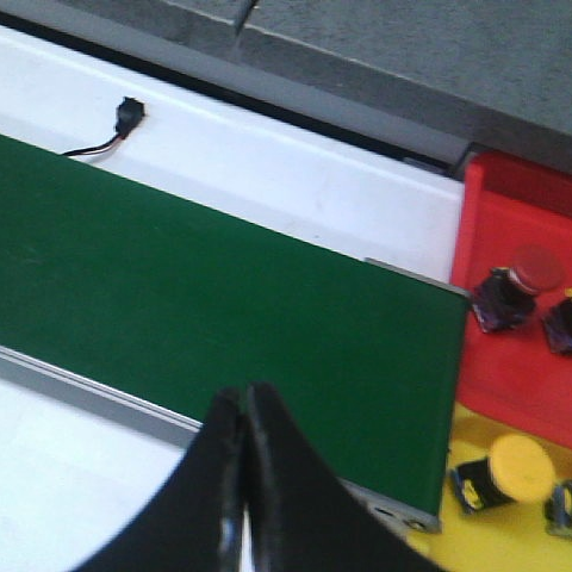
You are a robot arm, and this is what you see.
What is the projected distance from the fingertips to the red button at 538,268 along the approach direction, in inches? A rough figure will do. Approximately 12 inches.
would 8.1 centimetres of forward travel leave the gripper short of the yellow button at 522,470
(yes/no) yes
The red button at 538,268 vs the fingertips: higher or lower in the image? In the image, the red button at 538,268 appears higher than the fingertips.
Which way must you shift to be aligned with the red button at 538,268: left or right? Right, no doubt.
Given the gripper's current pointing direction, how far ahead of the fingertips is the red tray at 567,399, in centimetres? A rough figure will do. I'd say 29 centimetres.
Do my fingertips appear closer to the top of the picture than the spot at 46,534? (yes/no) Yes.
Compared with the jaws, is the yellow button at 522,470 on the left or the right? Should be right.
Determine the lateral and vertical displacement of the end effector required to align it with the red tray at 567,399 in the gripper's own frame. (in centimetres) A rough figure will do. Aligning the claw with the red tray at 567,399 in the end effector's frame takes 24 centimetres right and 17 centimetres down.
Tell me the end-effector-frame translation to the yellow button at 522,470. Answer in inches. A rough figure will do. You'd move 6 inches right, 6 inches down and 7 inches forward.
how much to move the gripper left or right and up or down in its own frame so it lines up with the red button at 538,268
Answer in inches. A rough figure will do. To center the red button at 538,268 on the tool axis, the gripper moves 8 inches right and 3 inches down.
